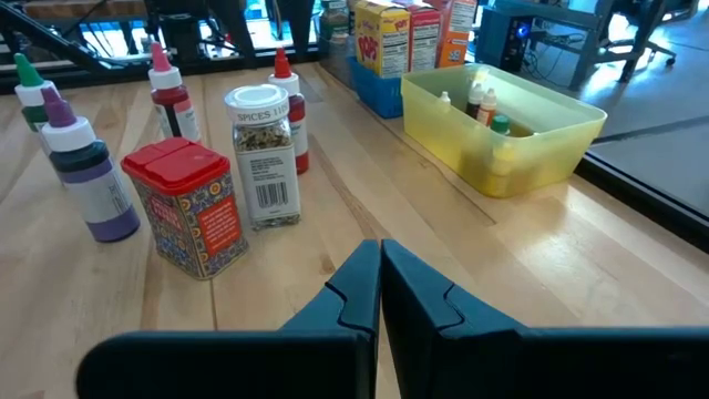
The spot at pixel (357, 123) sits 468 millimeters from the camera.
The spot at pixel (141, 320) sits 229 millimeters from the camera.
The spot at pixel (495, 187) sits 330 millimeters from the camera.
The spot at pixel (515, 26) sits 2697 millimeters from the camera.
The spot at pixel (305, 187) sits 351 millimeters from the camera.
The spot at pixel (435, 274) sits 82 millimeters from the camera.
